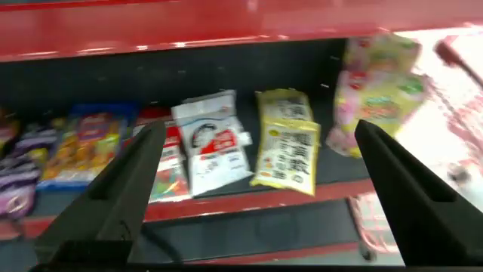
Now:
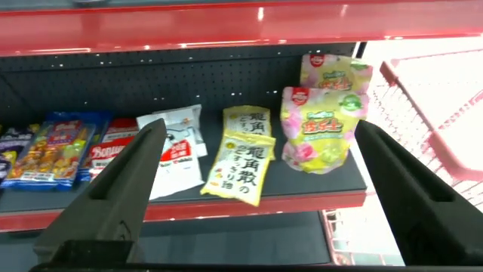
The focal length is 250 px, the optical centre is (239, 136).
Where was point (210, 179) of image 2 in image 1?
[260, 169]
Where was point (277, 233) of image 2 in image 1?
[306, 215]
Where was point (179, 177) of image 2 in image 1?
[226, 169]
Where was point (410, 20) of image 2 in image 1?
out of view
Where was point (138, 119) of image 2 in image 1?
[172, 108]
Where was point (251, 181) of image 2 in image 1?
[303, 170]
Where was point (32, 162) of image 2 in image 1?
[65, 160]
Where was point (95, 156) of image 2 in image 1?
hidden
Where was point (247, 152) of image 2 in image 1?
[292, 139]
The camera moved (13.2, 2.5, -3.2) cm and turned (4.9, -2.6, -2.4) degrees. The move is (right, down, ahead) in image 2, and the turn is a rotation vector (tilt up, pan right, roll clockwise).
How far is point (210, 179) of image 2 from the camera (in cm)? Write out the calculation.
Match in image 1: (260, 169)
Lens distortion: small
Corrected for the turn = (260, 169) rotated by (-4.9, 2.6, 2.4) degrees = (270, 192)
Parallax in x = 270 − 210 = 60 px
Pixels from centre = 270 − 239 = 31 px
Depth = (focal length × move right − pixels from centre × move ahead) ÷ parallax = (250 × 13.2 − 31 × (-3.2)) ÷ 60 = (3300 − (-99.2)) ÷ 60 = 3399.2 ÷ 60 = 56.7 cm
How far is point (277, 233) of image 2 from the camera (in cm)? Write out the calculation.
Match in image 1: (306, 215)
Lens distortion: small
Corrected for the turn = (306, 215) rotated by (-4.9, 2.6, 2.4) degrees = (317, 244)
Parallax in x = 317 − 277 = 40 px
Pixels from centre = 317 − 239 = 78 px
Depth = (focal length × move right − pixels from centre × move ahead) ÷ parallax = (250 × 13.2 − 78 × (-3.2)) ÷ 40 = (3300 − (-249.6)) ÷ 40 = 3549.6 ÷ 40 = 88.7 cm
